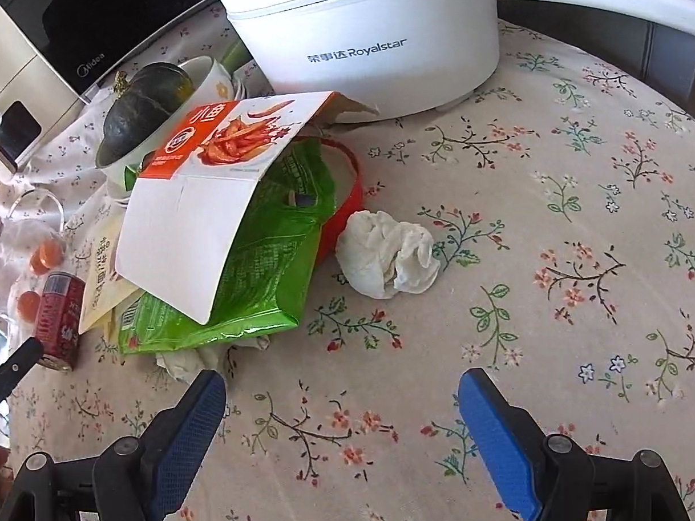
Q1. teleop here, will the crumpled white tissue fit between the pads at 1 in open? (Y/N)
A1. N.

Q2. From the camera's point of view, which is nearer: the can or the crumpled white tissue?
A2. The crumpled white tissue.

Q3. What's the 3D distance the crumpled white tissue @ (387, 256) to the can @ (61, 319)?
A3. Roughly 11.5 in.

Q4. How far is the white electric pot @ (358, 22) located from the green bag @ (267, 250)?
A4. Roughly 5.8 in.

